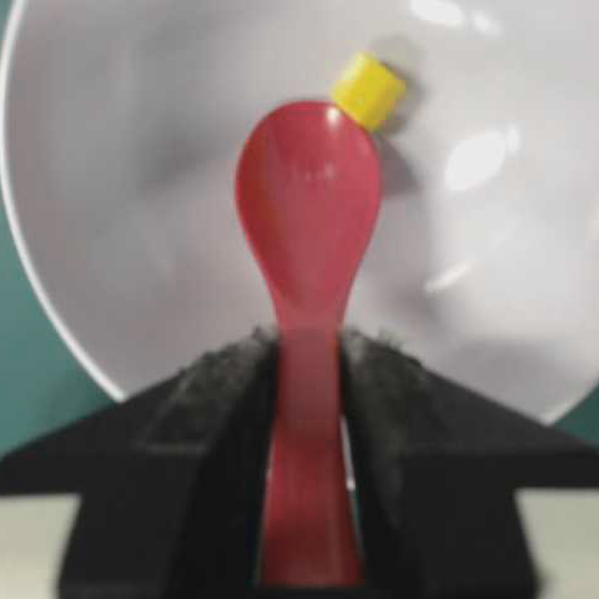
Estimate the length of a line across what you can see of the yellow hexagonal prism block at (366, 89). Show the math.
Real size: about 1.8 cm
Opposite edges: (342, 72), (397, 111)
Apparent size = sqrt((397 - 342)^2 + (111 - 72)^2) = 67 px
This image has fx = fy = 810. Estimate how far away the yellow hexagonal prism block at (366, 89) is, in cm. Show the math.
Depth = focal length * real size / apparent size = 810 * 1.8 / 67 = 21.8 cm
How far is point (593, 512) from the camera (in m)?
0.077
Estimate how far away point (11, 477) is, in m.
0.082
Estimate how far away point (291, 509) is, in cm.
14.5
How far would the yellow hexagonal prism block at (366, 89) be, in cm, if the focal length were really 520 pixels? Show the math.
Depth = focal length * real size / apparent size = 520 * 1.8 / 67 = 14.0 cm
